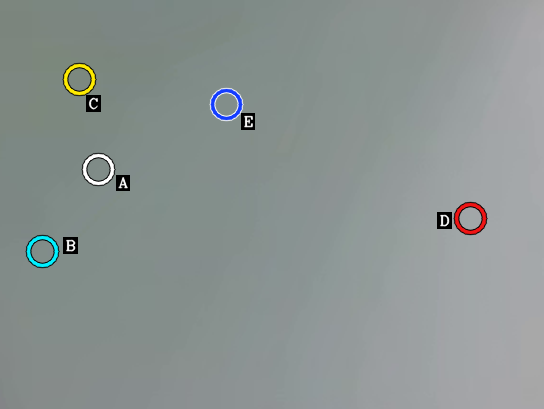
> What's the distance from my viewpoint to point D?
About 16.5 inches.
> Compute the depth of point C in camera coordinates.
About 16.5 inches.
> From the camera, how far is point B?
About 15.1 inches.
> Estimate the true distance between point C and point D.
About 7.0 inches.
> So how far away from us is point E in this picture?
About 16.8 inches.
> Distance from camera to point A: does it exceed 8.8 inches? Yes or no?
Yes.
